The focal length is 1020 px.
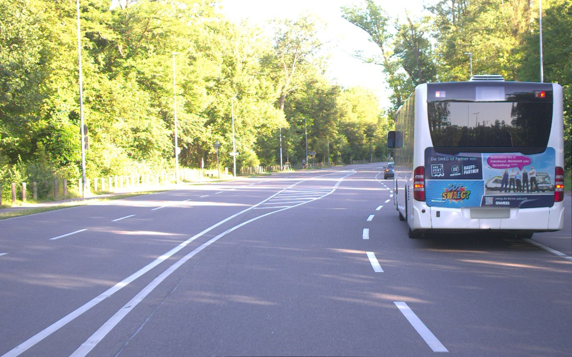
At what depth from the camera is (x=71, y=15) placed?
6393 centimetres

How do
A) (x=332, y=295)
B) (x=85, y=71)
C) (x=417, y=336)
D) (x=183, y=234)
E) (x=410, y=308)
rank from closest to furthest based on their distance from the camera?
(x=417, y=336) → (x=410, y=308) → (x=332, y=295) → (x=183, y=234) → (x=85, y=71)

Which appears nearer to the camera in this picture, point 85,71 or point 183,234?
point 183,234

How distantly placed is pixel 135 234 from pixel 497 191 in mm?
8387

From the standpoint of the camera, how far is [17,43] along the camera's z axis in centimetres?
3950

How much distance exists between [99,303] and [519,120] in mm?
8037

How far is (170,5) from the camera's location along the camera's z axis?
76.3 m

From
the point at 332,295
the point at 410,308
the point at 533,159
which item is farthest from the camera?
the point at 533,159

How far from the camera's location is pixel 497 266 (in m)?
15.3

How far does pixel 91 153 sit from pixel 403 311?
4597cm

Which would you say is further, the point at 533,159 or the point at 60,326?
the point at 533,159

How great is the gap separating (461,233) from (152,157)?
63.8 meters

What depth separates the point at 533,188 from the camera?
16.3 meters

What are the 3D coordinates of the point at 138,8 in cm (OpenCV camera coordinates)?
(-1122, -1273, 7856)

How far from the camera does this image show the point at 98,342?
8822mm

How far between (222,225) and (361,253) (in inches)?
317

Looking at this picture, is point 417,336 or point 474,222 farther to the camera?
point 474,222

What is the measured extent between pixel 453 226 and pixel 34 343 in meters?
9.21

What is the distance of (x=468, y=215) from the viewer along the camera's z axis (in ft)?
53.9

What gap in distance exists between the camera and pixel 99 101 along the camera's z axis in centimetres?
6185

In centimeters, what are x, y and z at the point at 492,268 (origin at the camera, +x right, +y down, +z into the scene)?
(307, 137, 1501)

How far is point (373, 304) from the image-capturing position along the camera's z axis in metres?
11.2

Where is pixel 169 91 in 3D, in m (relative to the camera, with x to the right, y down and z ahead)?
(-8.99, -6.52, 79.87)
